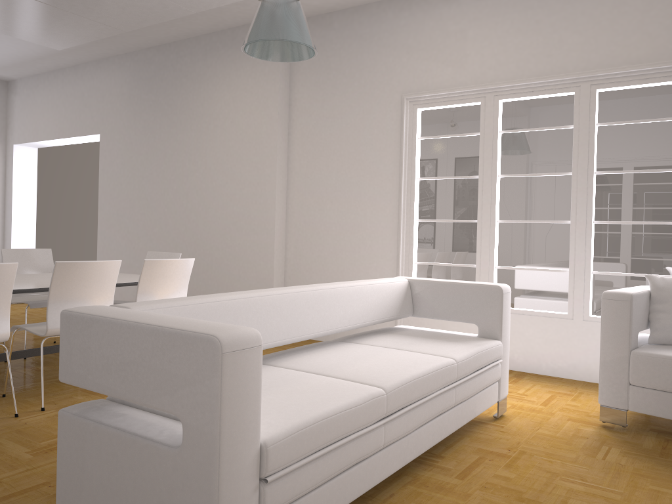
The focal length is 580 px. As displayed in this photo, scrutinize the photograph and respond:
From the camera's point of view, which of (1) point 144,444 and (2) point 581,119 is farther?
(2) point 581,119

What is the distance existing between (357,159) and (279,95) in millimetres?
1183

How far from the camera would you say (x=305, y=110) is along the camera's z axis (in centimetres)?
635

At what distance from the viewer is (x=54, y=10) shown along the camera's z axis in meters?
5.88

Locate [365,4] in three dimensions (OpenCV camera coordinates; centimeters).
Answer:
(30, -240, 594)

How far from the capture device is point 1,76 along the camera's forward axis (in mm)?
9220

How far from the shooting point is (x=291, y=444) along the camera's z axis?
6.10 ft

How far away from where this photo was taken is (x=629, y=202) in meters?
4.62

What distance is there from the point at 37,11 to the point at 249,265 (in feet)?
11.1

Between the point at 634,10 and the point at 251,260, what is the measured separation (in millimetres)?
4336

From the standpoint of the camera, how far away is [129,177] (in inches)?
305

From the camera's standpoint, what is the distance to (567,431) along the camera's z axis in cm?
348

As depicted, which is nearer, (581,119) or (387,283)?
(387,283)

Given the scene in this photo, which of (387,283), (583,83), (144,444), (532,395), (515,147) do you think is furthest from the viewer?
(515,147)

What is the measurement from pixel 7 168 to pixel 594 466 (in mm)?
9664

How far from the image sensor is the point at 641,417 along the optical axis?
381 centimetres

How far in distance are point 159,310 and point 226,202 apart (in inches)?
182

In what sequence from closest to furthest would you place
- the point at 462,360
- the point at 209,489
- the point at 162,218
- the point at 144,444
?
the point at 209,489, the point at 144,444, the point at 462,360, the point at 162,218

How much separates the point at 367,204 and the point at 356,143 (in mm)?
649

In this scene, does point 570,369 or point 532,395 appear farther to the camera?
point 570,369

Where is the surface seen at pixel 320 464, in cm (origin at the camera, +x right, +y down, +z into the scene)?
(-5, 78, 201)

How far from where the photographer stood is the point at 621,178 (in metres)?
4.65

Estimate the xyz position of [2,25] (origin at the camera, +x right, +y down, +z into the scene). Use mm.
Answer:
(-3641, -2341, 6349)
